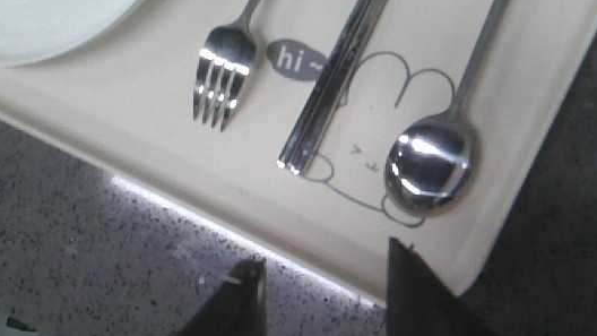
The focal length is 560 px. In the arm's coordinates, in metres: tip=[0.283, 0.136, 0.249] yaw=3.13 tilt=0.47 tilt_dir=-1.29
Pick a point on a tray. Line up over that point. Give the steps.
Tray: at (110, 102)
Going straight down, the gripper lands at: (375, 243)
Offset right in the picture ≈ -0.126 m
Offset up in the picture ≈ 0.071 m
Picture right, in the arm's axes = (cos(yaw), sin(yaw)) = (cos(3.13), sin(3.13)) = (-1.000, 0.012)
Picture up, in the arm's axes = (-sin(yaw), cos(yaw)) = (-0.012, -1.000)
Move = offset right * picture right + offset up * picture up = -0.126 * (-1.000, 0.012) + 0.071 * (-0.012, -1.000) = (0.125, -0.073) m
Goal = tip + move = (0.283, 0.136) + (0.125, -0.073) = (0.408, 0.063) m
Distance to move = sqrt(0.125^2 + (-0.073)^2) = 0.145 m
Lined up to begin with (within 0.02 m)? 0.145 >= 0.02, so no
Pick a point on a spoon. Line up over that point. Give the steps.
Spoon: at (431, 160)
Going straight down, the gripper lands at: (375, 243)
Offset right in the picture ≈ 0.027 m
Offset up in the picture ≈ 0.037 m
Picture right, in the arm's axes = (cos(yaw), sin(yaw)) = (cos(3.13), sin(3.13)) = (-1.000, 0.012)
Picture up, in the arm's axes = (-sin(yaw), cos(yaw)) = (-0.012, -1.000)
Move = offset right * picture right + offset up * picture up = 0.027 * (-1.000, 0.012) + 0.037 * (-0.012, -1.000) = (-0.027, -0.037) m
Goal = tip + move = (0.283, 0.136) + (-0.027, -0.037) = (0.256, 0.099) m
Distance to move = sqrt((-0.027)^2 + (-0.037)^2) = 0.046 m
Lined up to begin with (within 0.02 m)? 0.046 >= 0.02, so no
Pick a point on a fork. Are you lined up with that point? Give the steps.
Fork: at (227, 52)
Going straight down, the gripper lands at: (375, 243)
Offset right in the picture ≈ -0.062 m
Offset up in the picture ≈ 0.087 m
Picture right, in the arm's axes = (cos(yaw), sin(yaw)) = (cos(3.13), sin(3.13)) = (-1.000, 0.012)
Picture up, in the arm's axes = (-sin(yaw), cos(yaw)) = (-0.012, -1.000)
Move = offset right * picture right + offset up * picture up = -0.062 * (-1.000, 0.012) + 0.087 * (-0.012, -1.000) = (0.061, -0.088) m
Goal = tip + move = (0.283, 0.136) + (0.061, -0.088) = (0.344, 0.048) m
Distance to move = sqrt(0.061^2 + (-0.088)^2) = 0.107 m
Lined up (within 0.02 m)? 0.107 >= 0.02, so no
